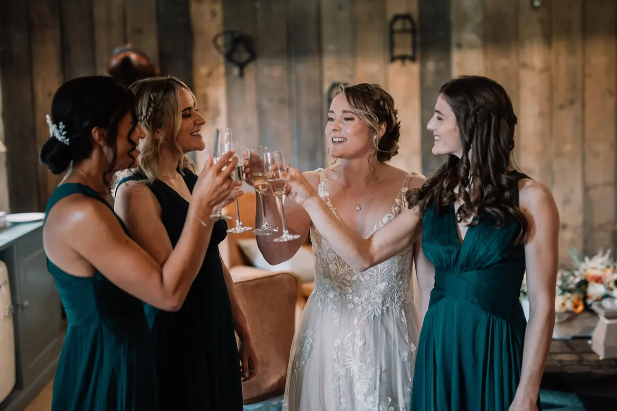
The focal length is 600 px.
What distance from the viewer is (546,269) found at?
1.50 meters

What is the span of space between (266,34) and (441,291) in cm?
316

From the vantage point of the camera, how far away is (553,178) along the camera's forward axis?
4.46m

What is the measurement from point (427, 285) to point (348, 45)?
9.15 feet

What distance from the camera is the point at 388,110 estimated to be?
2.08 metres

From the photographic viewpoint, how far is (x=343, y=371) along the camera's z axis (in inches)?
77.0

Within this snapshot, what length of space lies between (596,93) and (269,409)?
3236mm

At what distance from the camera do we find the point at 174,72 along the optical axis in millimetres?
4363

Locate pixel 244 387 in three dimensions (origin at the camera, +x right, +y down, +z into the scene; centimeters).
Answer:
(-33, 94, 310)

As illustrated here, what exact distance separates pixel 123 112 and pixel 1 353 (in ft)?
6.89

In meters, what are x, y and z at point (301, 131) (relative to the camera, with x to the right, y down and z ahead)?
(-0.06, -0.55, 4.46)

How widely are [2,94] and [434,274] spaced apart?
11.6 feet

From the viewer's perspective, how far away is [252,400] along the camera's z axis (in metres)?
3.11

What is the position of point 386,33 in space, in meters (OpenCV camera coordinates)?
(0.57, -1.26, 4.37)

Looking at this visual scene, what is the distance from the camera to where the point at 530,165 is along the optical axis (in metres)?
4.46

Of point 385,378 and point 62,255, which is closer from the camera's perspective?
point 62,255

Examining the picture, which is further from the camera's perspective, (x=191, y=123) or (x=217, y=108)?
(x=217, y=108)

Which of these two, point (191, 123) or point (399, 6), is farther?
point (399, 6)

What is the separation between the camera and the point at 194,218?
1.38 m

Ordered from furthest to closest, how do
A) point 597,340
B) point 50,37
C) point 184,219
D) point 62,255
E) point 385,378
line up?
point 50,37 > point 597,340 > point 385,378 > point 184,219 > point 62,255

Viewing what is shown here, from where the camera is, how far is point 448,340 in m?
1.62

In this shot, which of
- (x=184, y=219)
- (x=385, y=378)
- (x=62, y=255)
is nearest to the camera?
(x=62, y=255)

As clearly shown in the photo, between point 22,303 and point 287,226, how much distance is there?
1.92 meters
